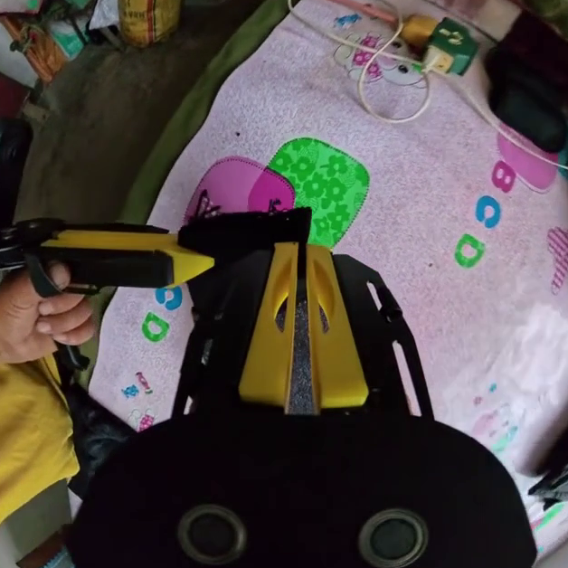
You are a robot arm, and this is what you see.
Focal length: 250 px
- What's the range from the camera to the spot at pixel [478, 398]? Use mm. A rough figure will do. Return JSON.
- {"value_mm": 291}
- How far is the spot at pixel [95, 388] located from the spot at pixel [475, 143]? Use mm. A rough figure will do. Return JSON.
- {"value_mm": 755}
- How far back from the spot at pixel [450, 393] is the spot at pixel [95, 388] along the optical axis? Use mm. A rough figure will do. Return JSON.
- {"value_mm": 102}
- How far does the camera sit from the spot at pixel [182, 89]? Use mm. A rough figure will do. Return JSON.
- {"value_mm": 975}
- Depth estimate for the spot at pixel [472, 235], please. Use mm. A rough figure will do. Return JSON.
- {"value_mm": 271}
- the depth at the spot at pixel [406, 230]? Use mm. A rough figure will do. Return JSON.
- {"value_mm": 284}
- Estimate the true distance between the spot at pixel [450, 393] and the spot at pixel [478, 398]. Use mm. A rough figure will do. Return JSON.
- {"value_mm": 52}
